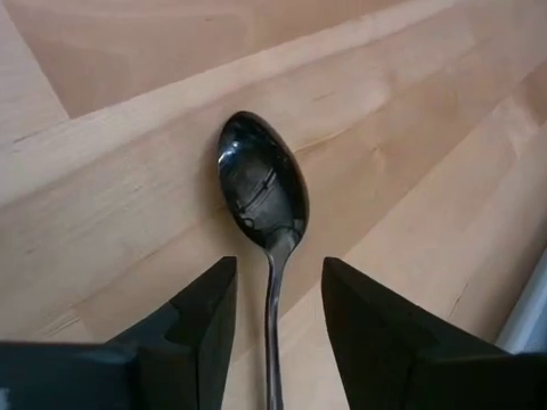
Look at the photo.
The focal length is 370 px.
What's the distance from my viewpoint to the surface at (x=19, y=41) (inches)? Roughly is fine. ~4 inches
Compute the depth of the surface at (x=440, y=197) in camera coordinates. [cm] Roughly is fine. ~24 centimetres
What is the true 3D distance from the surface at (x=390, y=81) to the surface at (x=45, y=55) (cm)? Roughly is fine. ~18 centimetres
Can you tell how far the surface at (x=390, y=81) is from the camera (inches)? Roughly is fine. ~9 inches
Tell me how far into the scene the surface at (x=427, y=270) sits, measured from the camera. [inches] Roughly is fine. ~9 inches
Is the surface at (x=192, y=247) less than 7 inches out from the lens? yes
